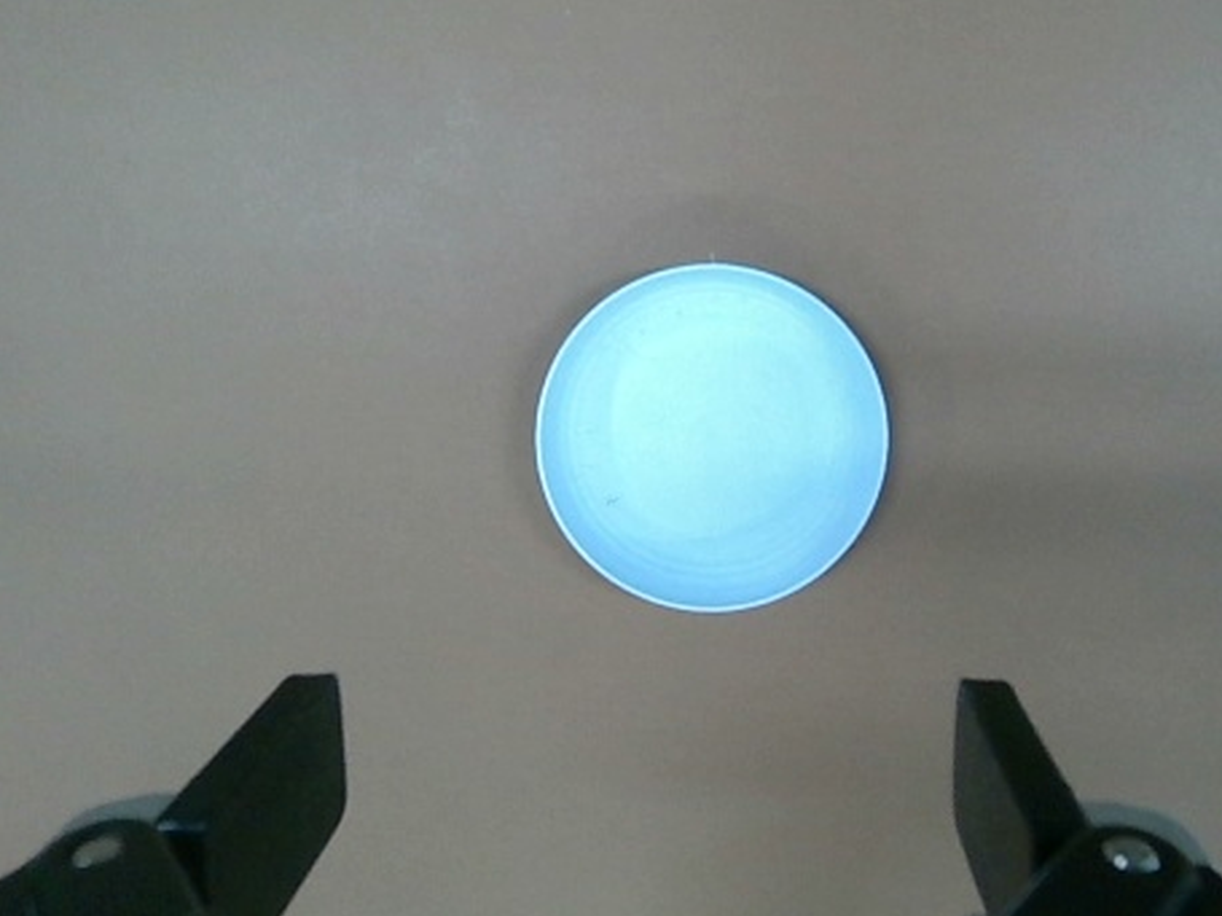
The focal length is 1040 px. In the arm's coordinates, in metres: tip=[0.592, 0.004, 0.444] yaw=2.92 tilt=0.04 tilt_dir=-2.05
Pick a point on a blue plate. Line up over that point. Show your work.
Blue plate: at (715, 436)
Going straight down, the gripper lands at: (691, 415)
Gap right in the image ≈ 0.014 m
Gap up in the image ≈ -0.013 m
Image right, in the arm's axes = (cos(yaw), sin(yaw)) = (cos(2.92), sin(2.92)) = (-0.976, 0.220)
Image up, in the arm's axes = (-sin(yaw), cos(yaw)) = (-0.220, -0.976)
Move = gap right * image right + gap up * image up = 0.014 * (-0.976, 0.220) + (-0.013) * (-0.220, -0.976) = (-0.011, 0.016) m
Goal = tip + move = (0.592, 0.004) + (-0.011, 0.016) = (0.581, 0.020) m
Distance to move = sqrt((-0.011)^2 + 0.016^2) = 0.019 m
Lined up to begin with (within 0.02 m)? 0.019 < 0.02, so yes
